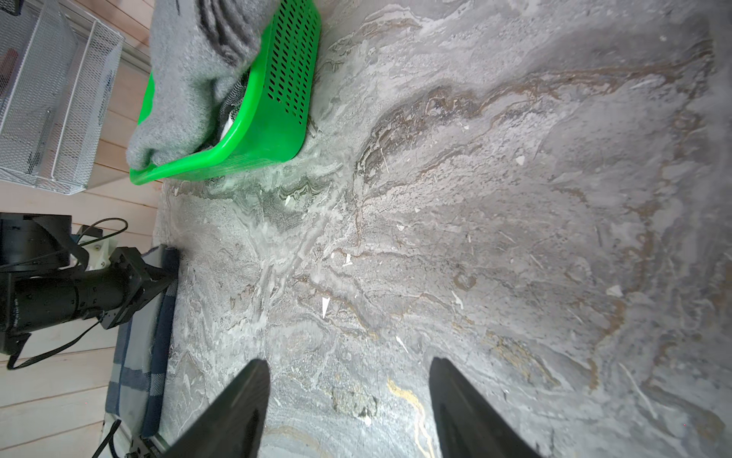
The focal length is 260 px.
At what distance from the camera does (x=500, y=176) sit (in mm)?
182

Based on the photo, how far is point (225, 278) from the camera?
38.9 cm

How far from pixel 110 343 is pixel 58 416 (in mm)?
132

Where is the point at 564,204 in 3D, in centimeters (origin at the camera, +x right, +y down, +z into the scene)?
(12.9, -1.3, 15.7)

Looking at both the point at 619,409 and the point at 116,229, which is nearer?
the point at 619,409

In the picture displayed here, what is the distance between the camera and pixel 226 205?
428mm

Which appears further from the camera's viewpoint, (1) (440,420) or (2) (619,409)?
(2) (619,409)

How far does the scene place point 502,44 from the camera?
0.644ft

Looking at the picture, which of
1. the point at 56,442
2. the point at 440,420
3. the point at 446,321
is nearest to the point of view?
the point at 440,420

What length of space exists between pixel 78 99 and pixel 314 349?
701 millimetres

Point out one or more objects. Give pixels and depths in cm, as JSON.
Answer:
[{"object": "basket", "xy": [277, 99], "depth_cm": 26.8}]

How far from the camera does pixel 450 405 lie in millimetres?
79

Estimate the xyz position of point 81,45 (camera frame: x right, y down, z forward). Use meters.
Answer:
(-0.591, -0.364, 0.551)

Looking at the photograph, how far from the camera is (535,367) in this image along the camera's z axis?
152mm

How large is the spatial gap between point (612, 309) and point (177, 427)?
0.546 metres

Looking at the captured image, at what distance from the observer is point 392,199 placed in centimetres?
23.3

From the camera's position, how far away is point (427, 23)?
9.50 inches

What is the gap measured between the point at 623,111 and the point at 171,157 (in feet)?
1.386
